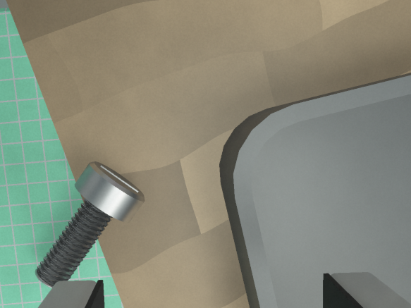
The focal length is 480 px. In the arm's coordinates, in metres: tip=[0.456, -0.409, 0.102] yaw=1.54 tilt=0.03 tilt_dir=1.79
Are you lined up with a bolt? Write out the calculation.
Bolt: pixel (89, 220)
Spot straight below the gripper: (193, 237)
Gap right in the image: about -0.048 m
Gap up in the image: about 0.016 m
Image right, in the arm's axes = (cos(yaw), sin(yaw)) = (cos(1.54), sin(1.54)) = (0.031, 1.000)
Image up, in the arm's axes = (-sin(yaw), cos(yaw)) = (-1.000, 0.031)
Move = gap right * image right + gap up * image up = -0.048 * (0.031, 1.000) + 0.016 * (-1.000, 0.031) = (-0.017, -0.048) m
Target = tip + move = (0.456, -0.409) + (-0.017, -0.048) = (0.439, -0.457) m
Length of the move = sqrt((-0.017)^2 + (-0.048)^2) = 0.051 m
Lined up (within 0.02 m)? 0.051 >= 0.02, so no
